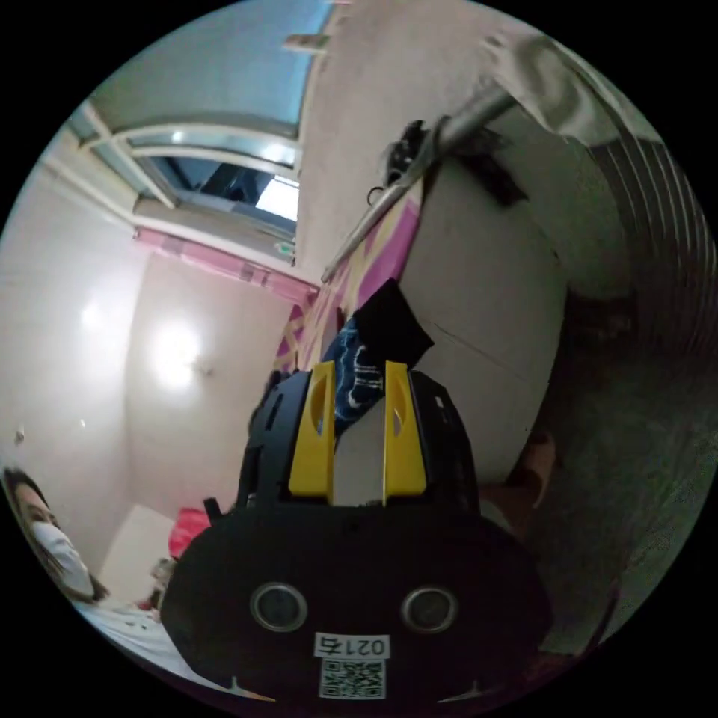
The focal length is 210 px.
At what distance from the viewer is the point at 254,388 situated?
221.8 centimetres

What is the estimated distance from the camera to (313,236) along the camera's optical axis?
91.6 cm

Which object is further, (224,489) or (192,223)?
(224,489)

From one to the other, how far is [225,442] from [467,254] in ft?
9.386

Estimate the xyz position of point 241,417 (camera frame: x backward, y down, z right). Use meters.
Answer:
(-2.206, 0.621, -1.401)

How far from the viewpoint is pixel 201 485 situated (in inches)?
84.42

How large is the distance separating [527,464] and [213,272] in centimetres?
281.6

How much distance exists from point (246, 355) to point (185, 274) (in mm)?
1239

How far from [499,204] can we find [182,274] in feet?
9.412

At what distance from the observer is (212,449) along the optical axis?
84.58 inches

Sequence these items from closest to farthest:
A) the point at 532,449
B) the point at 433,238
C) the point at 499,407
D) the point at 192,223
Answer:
the point at 433,238 < the point at 499,407 < the point at 532,449 < the point at 192,223

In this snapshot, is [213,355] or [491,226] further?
[213,355]

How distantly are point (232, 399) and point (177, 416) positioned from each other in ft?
2.693

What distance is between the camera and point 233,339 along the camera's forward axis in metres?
2.094

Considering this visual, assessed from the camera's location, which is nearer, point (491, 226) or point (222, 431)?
point (491, 226)

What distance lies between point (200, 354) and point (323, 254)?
189.1 centimetres

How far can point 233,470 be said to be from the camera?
2.239 meters

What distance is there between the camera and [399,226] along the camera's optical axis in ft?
1.012

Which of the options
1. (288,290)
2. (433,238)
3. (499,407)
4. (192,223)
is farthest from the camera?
(288,290)

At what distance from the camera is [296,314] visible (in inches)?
89.88

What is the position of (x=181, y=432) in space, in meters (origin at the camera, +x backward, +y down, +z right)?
(-2.009, 0.852, -2.250)

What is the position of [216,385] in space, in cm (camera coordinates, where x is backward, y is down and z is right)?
(-209.1, 24.1, -165.1)

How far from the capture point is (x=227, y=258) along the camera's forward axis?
1741 mm
